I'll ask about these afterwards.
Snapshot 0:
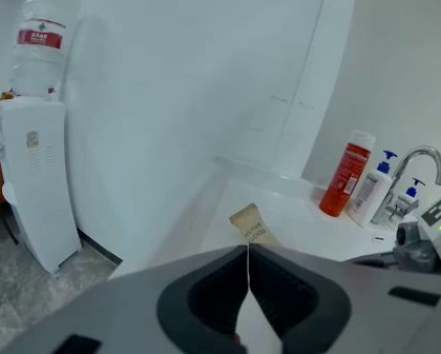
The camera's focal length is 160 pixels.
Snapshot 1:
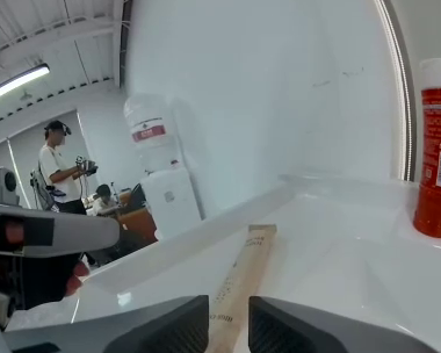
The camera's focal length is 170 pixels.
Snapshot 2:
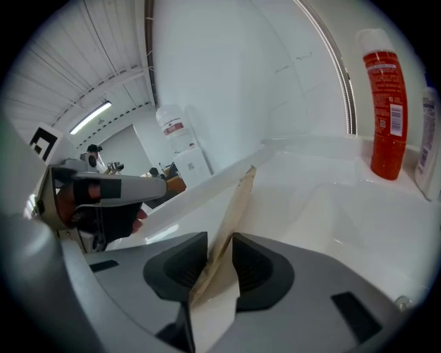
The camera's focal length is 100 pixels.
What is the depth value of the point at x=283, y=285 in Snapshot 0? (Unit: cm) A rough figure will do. 7
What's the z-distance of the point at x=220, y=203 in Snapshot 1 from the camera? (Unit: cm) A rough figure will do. 87
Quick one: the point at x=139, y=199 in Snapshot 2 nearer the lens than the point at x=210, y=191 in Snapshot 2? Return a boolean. true
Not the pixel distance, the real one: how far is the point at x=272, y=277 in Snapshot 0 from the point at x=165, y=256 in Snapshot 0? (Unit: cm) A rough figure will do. 13
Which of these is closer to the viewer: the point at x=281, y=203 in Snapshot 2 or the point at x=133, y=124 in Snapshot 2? point at x=281, y=203 in Snapshot 2
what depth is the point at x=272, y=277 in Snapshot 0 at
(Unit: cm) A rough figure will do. 7
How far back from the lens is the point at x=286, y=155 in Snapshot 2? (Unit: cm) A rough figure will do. 27
